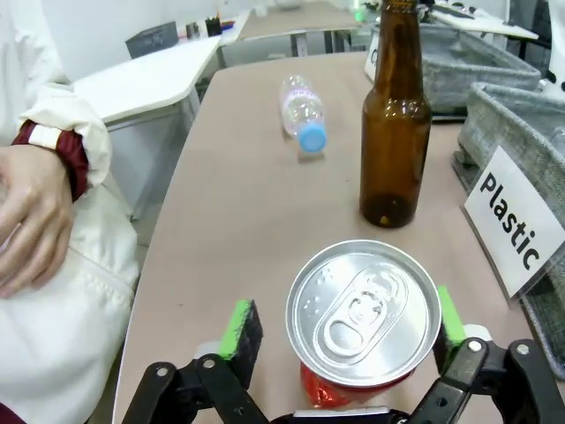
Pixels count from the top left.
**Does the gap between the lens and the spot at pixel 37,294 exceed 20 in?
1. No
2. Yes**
1

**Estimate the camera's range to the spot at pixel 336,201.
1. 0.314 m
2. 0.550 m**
1

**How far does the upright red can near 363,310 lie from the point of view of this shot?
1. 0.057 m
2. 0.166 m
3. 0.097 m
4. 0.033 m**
3

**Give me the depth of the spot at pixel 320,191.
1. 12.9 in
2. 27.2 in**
1

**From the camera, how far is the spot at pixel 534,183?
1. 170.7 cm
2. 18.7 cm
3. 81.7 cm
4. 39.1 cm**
2

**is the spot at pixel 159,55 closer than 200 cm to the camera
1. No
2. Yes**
2

